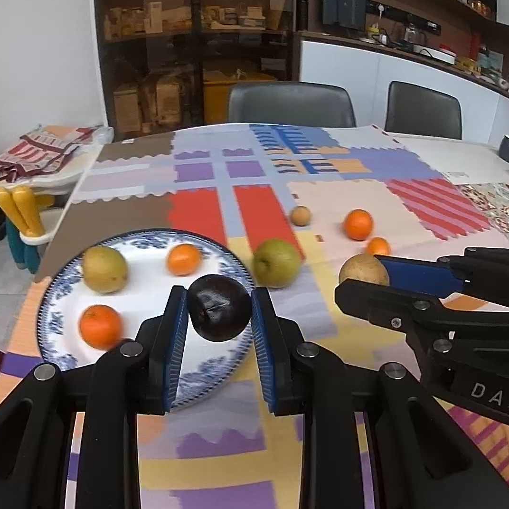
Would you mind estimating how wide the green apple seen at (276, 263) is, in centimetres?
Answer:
4.8 cm.
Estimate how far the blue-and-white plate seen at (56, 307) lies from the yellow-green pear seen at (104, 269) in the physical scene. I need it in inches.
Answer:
2.7 in.
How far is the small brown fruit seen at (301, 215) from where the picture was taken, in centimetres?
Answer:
35.9 cm.
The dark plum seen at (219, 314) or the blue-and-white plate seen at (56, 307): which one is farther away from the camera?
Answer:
The blue-and-white plate.
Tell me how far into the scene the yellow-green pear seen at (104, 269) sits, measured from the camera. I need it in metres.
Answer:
0.256 m.
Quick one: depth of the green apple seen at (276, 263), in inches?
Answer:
10.4 in.
